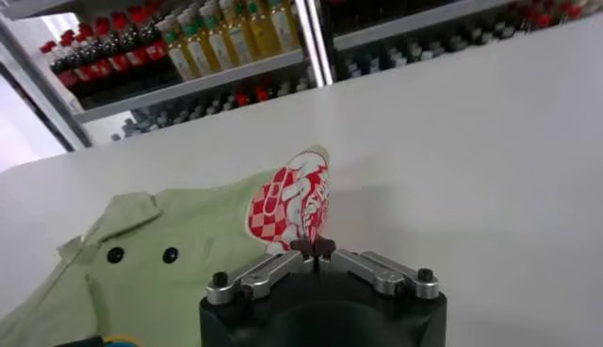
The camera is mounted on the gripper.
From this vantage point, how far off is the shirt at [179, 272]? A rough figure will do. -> The distance from the camera to the shirt at [179, 272] comes out to 281 millimetres.
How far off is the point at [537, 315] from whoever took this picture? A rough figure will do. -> Relative to the camera, the point at [537, 315] sits at a depth of 184 millimetres.
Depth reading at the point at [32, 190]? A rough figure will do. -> The distance from the camera to the point at [32, 190] comes out to 527 millimetres.
